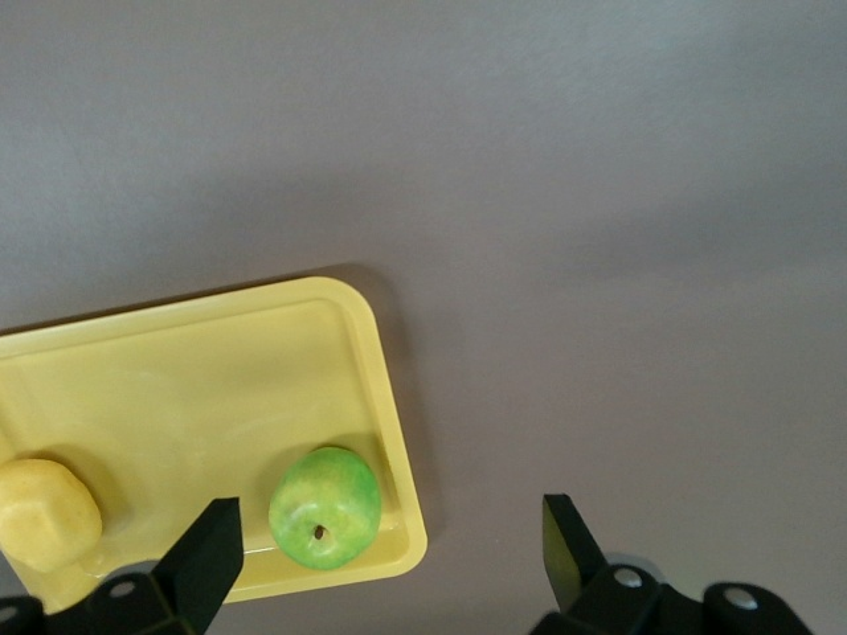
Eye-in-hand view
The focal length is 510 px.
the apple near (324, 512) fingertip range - 8 inches.
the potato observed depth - 15 inches.
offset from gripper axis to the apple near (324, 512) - 2 inches to the left, 4 inches down.
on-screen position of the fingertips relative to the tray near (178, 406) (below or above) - Below.
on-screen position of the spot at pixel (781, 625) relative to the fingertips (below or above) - Below.
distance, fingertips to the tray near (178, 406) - 11 inches.
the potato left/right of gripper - Left.
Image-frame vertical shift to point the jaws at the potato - Down.
